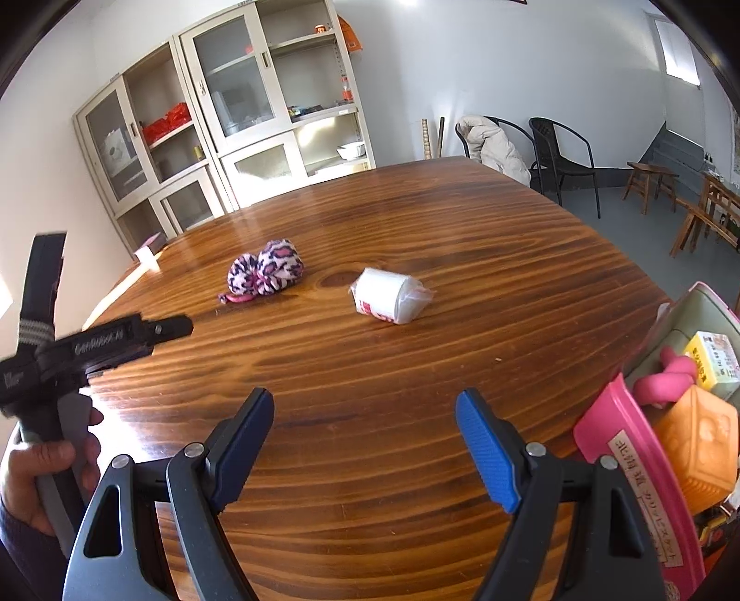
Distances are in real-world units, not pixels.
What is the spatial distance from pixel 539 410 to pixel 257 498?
0.594 feet

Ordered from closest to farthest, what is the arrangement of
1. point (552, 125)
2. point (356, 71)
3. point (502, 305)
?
point (502, 305)
point (356, 71)
point (552, 125)

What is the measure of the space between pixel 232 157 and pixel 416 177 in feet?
4.022

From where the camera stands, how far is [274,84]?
102.3 cm

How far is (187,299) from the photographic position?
0.349 meters

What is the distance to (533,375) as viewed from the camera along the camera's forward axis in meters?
0.163

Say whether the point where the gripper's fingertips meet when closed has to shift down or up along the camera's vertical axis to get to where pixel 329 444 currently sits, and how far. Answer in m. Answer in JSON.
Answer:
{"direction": "down", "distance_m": 0.042}

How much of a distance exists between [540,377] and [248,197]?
1.648m

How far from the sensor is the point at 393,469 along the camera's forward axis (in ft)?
0.469

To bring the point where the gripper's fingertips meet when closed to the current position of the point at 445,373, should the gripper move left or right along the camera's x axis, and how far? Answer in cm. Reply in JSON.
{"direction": "right", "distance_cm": 5.4}

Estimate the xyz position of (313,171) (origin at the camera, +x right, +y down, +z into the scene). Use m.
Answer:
(-0.281, -0.819, 1.451)

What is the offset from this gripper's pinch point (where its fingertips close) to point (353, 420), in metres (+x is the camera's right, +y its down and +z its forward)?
(-0.007, 0.029, 0.043)

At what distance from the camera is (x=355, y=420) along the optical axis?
172 millimetres

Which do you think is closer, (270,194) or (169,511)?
(169,511)

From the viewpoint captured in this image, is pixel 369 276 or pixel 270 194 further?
pixel 270 194

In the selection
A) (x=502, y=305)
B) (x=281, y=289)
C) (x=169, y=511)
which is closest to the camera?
(x=169, y=511)

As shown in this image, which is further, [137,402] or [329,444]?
[137,402]

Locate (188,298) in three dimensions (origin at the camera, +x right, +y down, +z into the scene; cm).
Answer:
(-24.6, -2.5, 34.9)

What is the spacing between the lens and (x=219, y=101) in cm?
104.3

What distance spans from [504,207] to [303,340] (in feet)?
1.065

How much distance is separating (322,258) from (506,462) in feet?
0.997

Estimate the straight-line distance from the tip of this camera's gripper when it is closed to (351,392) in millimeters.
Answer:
62

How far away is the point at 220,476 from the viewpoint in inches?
2.30

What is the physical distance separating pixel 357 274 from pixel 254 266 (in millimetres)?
113

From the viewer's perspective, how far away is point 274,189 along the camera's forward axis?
1445 mm

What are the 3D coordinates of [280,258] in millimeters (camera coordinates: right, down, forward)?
(-84, -59, 276)

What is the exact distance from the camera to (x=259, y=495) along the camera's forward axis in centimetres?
14.2
